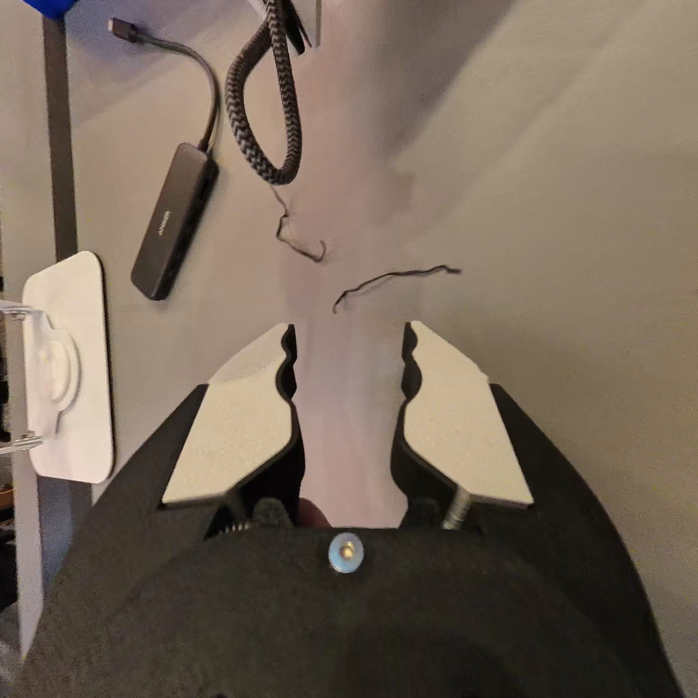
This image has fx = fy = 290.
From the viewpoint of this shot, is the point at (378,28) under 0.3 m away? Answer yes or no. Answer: yes
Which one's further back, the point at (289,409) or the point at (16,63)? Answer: the point at (16,63)
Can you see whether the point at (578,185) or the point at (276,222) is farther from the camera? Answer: the point at (276,222)
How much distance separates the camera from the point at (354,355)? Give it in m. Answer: 0.174 m
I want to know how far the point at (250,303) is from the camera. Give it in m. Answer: 0.207 m
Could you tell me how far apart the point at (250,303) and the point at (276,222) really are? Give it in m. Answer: 0.058 m
